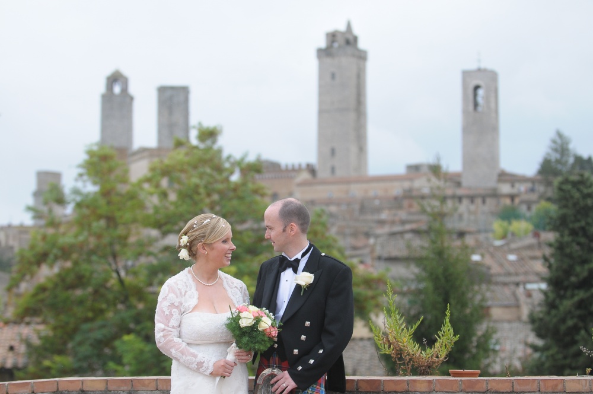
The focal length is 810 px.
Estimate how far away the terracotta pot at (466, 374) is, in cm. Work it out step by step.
Endpoints: (449, 372), (480, 373)
True size ≈ 21.0 cm
Size in pixels = √((480 − 449)² + (373 − 372)²) = 31 px
Distance = focal length × true size / size in pixels = 810 × 21.0 / 31 = 548.7 cm
